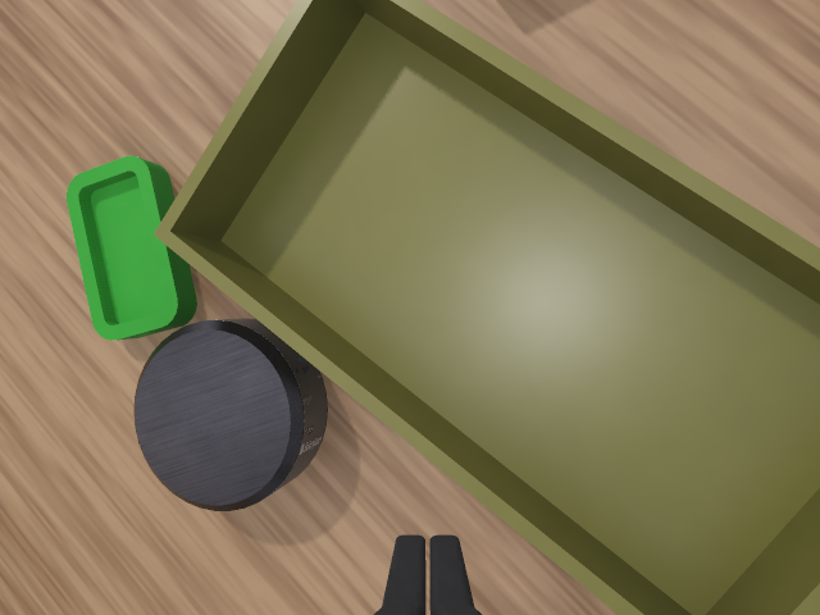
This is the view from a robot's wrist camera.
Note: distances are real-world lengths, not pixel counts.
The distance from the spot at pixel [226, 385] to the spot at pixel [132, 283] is 0.088 meters.
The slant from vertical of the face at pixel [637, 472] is 90 deg.
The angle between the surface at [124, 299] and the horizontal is 0 deg.
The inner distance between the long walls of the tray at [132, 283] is 0.036 meters.
